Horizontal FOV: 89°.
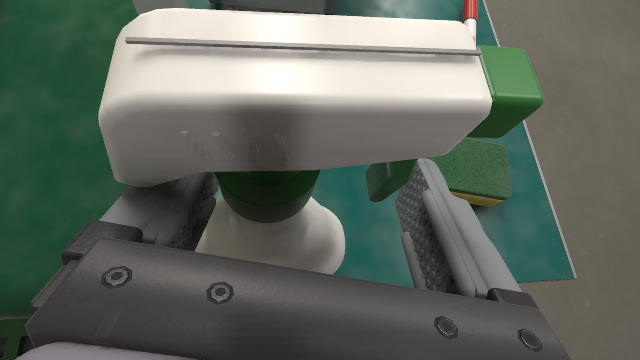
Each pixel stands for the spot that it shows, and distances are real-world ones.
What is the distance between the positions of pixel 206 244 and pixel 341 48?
0.434ft

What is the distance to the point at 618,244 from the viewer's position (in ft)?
4.19

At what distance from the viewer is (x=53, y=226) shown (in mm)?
290

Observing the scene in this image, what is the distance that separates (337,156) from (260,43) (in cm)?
3.0

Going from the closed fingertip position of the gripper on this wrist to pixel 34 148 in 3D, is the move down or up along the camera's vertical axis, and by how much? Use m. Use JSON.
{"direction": "up", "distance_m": 0.022}

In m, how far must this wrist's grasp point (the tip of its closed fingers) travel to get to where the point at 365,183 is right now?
0.21

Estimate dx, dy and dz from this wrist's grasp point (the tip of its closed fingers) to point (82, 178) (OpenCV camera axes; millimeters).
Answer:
(-222, 6, 156)

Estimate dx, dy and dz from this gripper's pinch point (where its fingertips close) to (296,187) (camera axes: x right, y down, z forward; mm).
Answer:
(-6, 10, -57)

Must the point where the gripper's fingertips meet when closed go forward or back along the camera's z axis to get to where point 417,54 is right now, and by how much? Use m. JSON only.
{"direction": "back", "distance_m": 0.088}

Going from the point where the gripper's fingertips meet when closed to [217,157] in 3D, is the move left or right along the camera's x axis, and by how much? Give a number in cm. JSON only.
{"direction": "left", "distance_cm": 2.3}

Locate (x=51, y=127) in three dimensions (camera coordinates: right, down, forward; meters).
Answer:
(-0.263, -0.051, 0.322)

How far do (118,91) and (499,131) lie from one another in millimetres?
81

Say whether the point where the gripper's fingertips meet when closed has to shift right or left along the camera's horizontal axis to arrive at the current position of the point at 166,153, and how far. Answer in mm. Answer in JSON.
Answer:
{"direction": "left", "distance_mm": 33}

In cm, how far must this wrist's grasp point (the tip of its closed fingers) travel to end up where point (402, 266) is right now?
21.4

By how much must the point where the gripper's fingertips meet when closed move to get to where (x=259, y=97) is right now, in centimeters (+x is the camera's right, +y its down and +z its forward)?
(-1.0, -0.7, -9.5)

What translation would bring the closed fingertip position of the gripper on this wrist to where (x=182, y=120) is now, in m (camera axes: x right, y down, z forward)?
(-0.025, -0.003, -0.093)

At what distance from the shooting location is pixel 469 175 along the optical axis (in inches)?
13.47

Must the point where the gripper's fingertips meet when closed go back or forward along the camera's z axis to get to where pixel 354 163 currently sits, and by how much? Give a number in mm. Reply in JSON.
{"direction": "back", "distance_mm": 72}

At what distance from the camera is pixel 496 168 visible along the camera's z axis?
1.152 ft

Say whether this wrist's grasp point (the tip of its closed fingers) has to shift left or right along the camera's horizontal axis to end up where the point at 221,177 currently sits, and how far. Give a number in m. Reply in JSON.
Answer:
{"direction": "left", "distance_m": 0.028}
